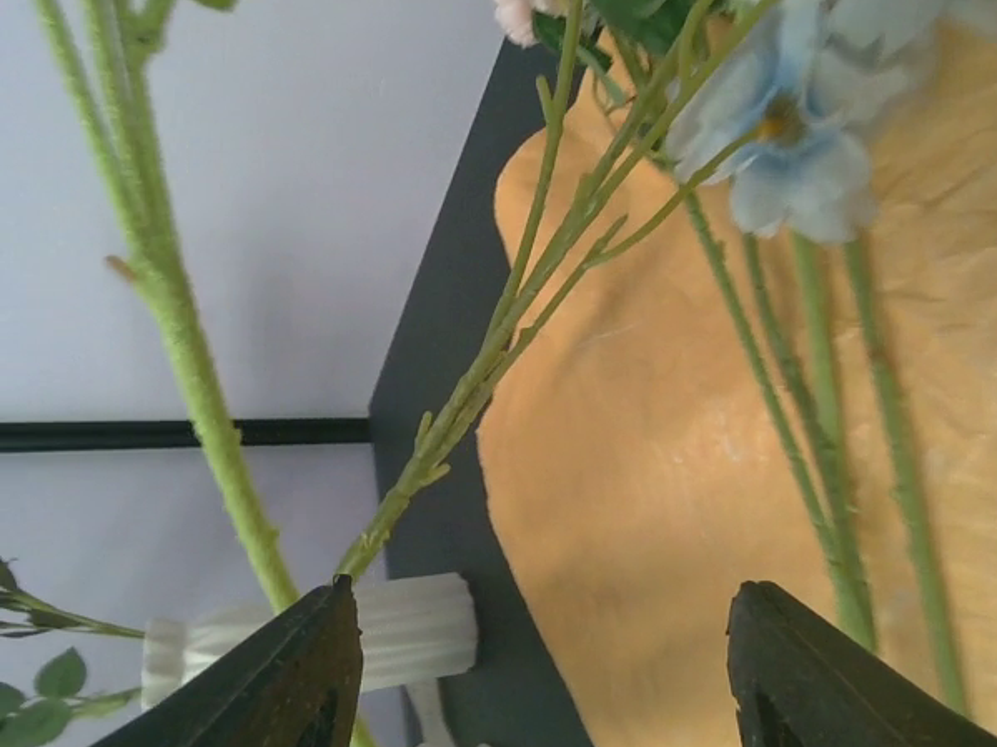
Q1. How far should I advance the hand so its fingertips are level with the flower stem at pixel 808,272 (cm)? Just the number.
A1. 14.6

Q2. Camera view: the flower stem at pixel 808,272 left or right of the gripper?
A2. right

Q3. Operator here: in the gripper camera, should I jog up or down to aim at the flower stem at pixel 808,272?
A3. up

